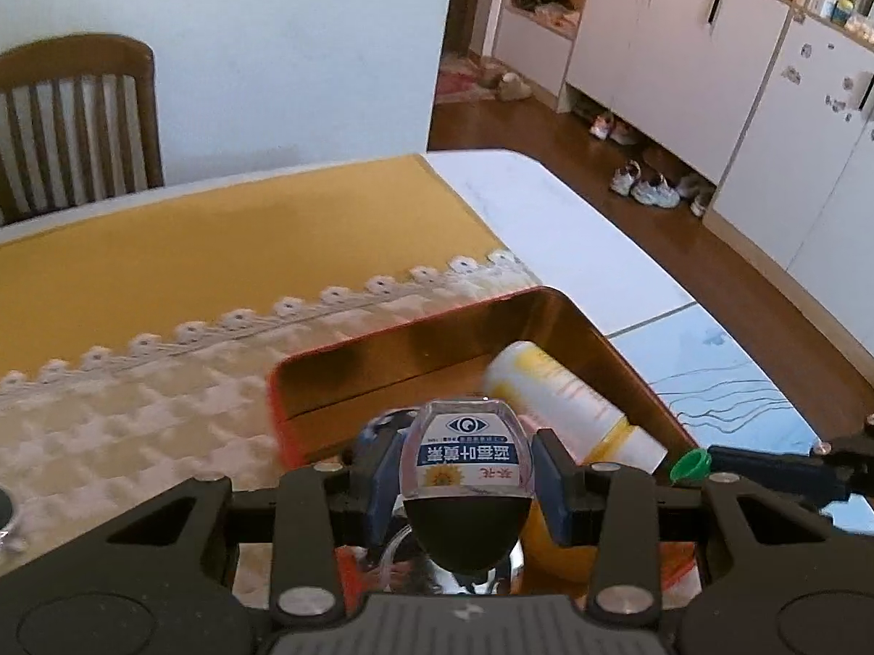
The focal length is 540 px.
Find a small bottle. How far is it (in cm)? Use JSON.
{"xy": [522, 377], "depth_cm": 28.4}
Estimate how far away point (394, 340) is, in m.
0.286
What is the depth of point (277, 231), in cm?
41.1
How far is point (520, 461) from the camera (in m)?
0.144
